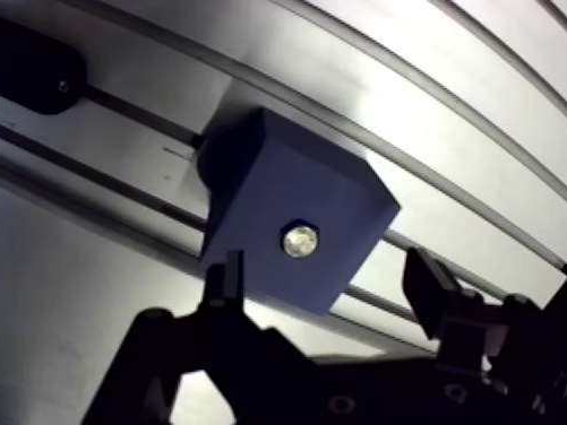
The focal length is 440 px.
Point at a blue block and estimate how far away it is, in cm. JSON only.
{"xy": [285, 179], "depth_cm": 19.5}
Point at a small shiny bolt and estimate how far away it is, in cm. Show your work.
Location: (301, 236)
Endpoints: (282, 240), (317, 240)
Size in pixels = 317 - 282 = 35 px
True size ≈ 1.7 cm
Depth = focal length × true size / size in pixels = 440 × 1.7 / 35 = 21.4 cm
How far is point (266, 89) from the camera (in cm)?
25.3
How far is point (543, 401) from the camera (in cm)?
9.0
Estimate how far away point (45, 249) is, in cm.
27.9
